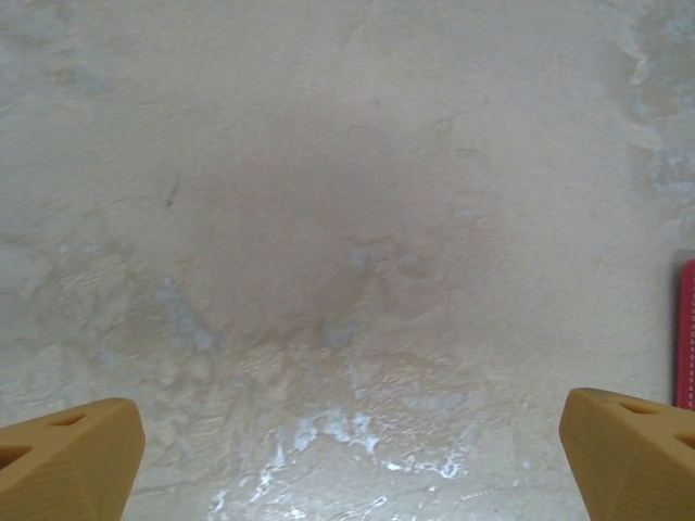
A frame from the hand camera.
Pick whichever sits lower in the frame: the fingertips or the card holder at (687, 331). the fingertips
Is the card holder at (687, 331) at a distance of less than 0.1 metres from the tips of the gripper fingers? no
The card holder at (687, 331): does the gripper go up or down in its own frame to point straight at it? down
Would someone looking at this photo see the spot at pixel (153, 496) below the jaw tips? yes
